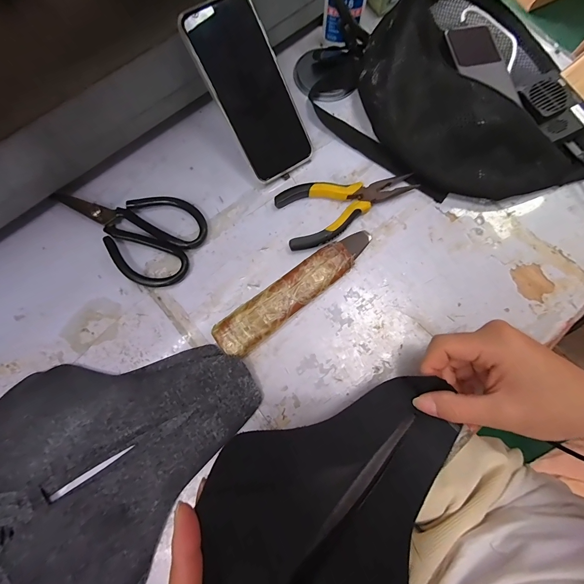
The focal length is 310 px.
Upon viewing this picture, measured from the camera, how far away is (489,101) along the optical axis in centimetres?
31.6

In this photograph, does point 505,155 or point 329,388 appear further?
point 505,155

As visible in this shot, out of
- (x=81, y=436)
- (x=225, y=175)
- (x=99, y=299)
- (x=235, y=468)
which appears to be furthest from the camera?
(x=225, y=175)

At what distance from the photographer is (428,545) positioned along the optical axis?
355 millimetres

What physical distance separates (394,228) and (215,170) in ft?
0.710

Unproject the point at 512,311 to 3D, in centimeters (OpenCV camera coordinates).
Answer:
(22.9, 2.0, 31.8)

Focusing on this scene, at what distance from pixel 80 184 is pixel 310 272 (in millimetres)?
288

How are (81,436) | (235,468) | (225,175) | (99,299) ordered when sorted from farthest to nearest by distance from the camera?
(225,175) → (99,299) → (81,436) → (235,468)

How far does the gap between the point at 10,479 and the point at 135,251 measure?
230 mm

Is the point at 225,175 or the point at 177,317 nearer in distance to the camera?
the point at 177,317

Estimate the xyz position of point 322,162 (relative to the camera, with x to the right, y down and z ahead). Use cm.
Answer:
(3.6, -15.3, 36.2)

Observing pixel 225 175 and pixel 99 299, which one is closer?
pixel 99 299

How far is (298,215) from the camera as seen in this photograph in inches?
13.60

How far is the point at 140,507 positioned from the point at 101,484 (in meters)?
0.041

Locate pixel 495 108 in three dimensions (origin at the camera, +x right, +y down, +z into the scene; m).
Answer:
(0.210, -0.189, 0.316)

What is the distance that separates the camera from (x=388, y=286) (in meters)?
0.325

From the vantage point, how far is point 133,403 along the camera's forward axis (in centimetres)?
28.8

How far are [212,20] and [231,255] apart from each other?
22.2 centimetres

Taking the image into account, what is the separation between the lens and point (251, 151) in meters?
0.332

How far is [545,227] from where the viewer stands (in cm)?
33.9

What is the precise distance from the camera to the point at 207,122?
1.221 feet

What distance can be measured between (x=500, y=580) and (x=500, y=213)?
373 mm

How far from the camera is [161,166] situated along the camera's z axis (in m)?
0.358
